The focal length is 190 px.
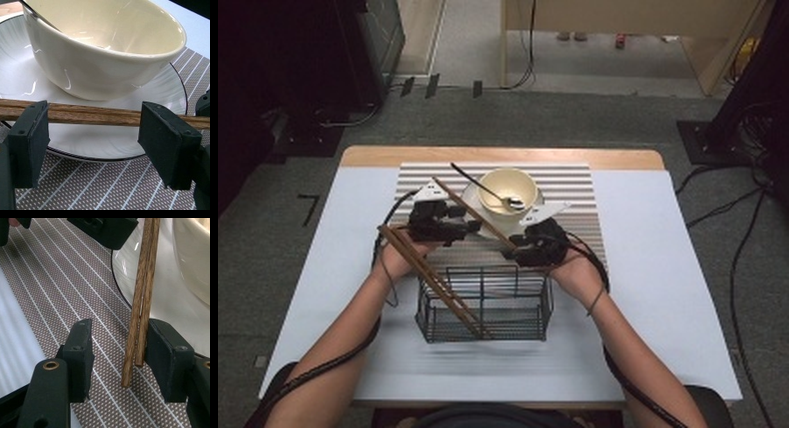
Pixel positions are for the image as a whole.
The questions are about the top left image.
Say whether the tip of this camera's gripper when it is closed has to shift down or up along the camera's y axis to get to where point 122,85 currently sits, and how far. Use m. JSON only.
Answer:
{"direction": "up", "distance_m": 0.021}

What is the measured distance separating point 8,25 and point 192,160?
0.179 meters

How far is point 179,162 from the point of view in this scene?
0.234 ft

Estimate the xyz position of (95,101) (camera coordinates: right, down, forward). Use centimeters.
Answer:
(-0.8, -0.3, 16.6)

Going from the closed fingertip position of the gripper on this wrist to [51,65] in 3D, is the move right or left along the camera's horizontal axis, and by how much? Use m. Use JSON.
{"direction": "left", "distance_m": 0.029}

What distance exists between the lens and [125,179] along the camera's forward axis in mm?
139

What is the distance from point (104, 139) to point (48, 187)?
0.052 metres

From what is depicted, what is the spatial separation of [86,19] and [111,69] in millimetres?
102

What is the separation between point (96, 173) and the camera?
0.134m

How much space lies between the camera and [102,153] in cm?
11.8

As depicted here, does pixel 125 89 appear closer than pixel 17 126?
No

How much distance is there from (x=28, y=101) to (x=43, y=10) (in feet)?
0.310

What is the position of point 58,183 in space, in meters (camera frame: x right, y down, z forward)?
(-0.031, 0.051, 0.121)

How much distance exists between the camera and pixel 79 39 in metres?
0.189

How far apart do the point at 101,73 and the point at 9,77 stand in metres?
0.086

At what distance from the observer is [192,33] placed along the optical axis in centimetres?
36.2

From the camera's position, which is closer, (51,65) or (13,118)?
(13,118)

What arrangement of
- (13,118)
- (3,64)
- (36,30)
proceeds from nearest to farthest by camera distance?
(13,118), (36,30), (3,64)

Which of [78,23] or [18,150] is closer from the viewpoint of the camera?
[18,150]

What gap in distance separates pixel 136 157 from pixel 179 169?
0.146 ft

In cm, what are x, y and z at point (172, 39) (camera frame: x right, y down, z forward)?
(5.1, -5.1, 15.4)

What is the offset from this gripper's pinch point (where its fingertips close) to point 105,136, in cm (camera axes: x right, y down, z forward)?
(0.7, 1.6, 3.3)

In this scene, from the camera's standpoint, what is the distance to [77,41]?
0.321 ft

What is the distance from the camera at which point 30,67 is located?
0.170 m

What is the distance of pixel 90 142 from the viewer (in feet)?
0.451

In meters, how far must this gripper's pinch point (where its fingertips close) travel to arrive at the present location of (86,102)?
0.051

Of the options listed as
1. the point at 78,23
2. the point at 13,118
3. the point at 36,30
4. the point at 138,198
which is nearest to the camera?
the point at 13,118
